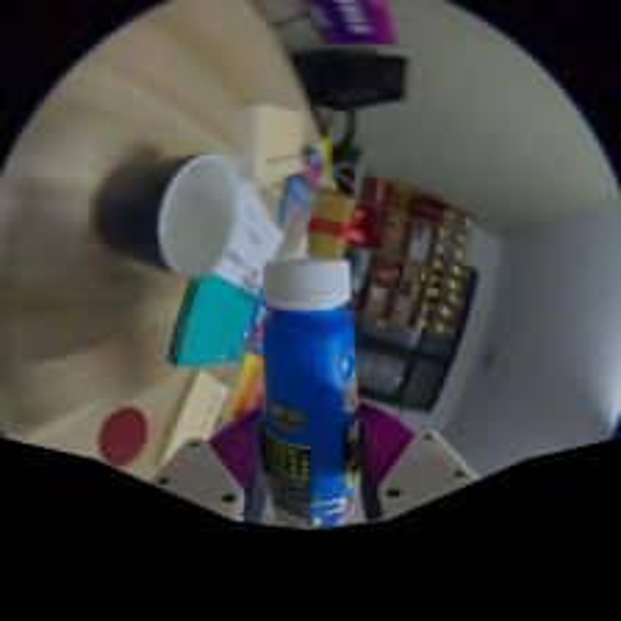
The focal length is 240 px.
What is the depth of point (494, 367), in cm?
250.2
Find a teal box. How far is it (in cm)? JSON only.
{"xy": [212, 322], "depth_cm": 32.5}
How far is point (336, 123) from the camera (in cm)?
175.5
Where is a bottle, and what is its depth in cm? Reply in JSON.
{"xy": [306, 389], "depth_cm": 10.2}
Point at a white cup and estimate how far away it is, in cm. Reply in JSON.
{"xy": [189, 209], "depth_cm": 12.2}
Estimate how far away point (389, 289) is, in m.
3.030
